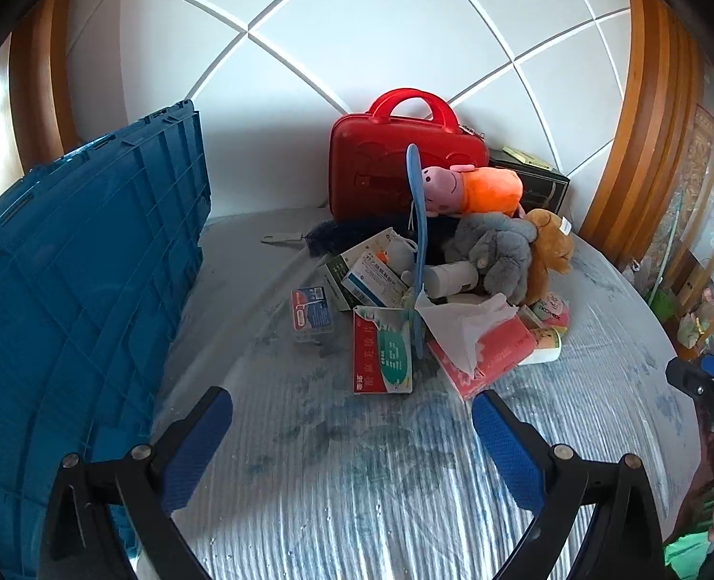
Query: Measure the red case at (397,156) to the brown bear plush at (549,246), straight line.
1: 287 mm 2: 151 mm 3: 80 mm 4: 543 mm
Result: 1
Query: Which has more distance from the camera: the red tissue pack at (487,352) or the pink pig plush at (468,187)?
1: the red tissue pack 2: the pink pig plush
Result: 2
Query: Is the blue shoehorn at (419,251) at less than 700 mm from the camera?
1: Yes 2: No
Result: 1
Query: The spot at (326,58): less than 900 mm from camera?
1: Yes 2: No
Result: 1
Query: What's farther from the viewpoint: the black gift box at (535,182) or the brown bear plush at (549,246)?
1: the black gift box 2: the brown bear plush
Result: 1
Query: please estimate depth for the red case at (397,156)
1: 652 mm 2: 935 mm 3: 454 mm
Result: 3
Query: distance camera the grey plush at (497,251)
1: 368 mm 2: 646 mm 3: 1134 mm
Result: 1
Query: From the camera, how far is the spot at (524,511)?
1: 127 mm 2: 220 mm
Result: 2
